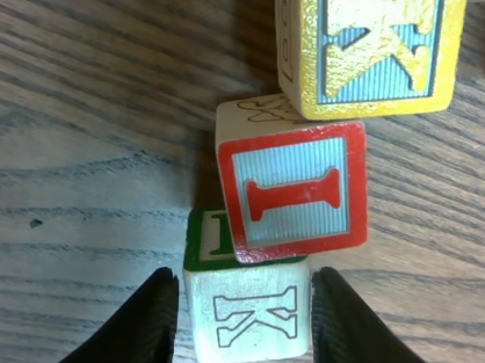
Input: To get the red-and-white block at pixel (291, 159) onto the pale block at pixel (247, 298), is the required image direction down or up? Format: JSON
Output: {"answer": "down"}
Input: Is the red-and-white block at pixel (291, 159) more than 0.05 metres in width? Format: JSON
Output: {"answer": false}
